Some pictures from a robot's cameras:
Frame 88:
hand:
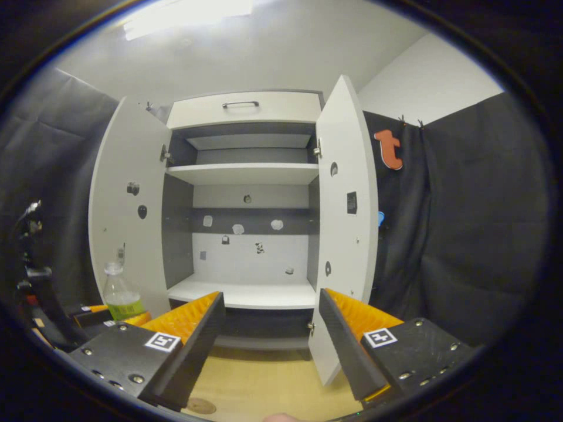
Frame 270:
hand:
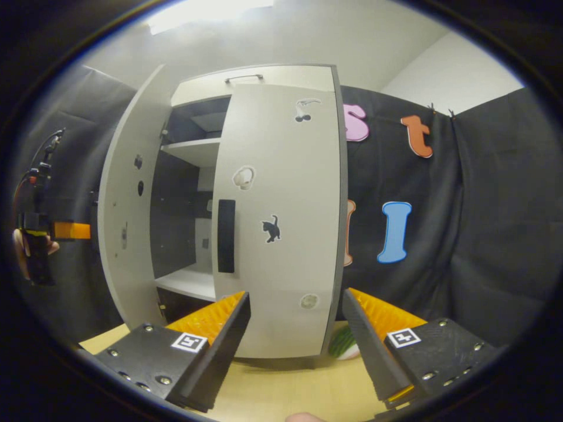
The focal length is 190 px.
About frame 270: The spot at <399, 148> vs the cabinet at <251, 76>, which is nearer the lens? The cabinet at <251, 76>
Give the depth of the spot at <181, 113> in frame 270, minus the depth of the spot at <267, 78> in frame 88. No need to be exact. -48 inches
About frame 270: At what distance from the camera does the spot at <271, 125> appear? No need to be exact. ~14 inches
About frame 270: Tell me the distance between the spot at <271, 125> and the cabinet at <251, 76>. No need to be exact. ~11 inches
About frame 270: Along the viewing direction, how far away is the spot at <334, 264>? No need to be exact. ~15 inches
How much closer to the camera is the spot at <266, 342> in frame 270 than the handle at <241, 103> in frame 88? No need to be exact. 6 inches
